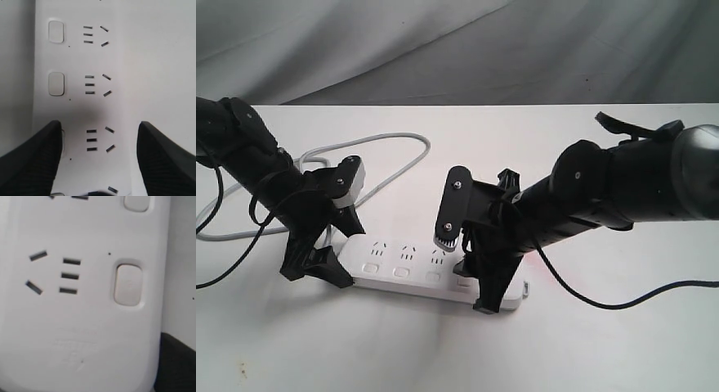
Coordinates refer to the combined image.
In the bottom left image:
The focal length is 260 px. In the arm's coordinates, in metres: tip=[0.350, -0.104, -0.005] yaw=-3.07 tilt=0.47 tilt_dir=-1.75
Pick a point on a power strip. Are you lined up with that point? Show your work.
Power strip: pixel (77, 337)
Spot straight below the gripper: (74, 363)
Gap right in the image: about -0.002 m
Gap up in the image: about 0.013 m
Image right, in the arm's axes = (cos(yaw), sin(yaw)) = (cos(-3.07), sin(-3.07)) = (-0.997, -0.072)
Image up, in the arm's axes = (-sin(yaw), cos(yaw)) = (0.072, -0.997)
Move = gap right * image right + gap up * image up = -0.002 * (-0.997, -0.072) + 0.013 * (0.072, -0.997) = (0.003, -0.013) m
New position = tip + move = (0.350, -0.104) + (0.003, -0.013) = (0.353, -0.117) m
Distance to move = sqrt(0.003^2 + (-0.013)^2) = 0.013 m
Lined up (within 0.02 m)? 0.013 < 0.02, so yes
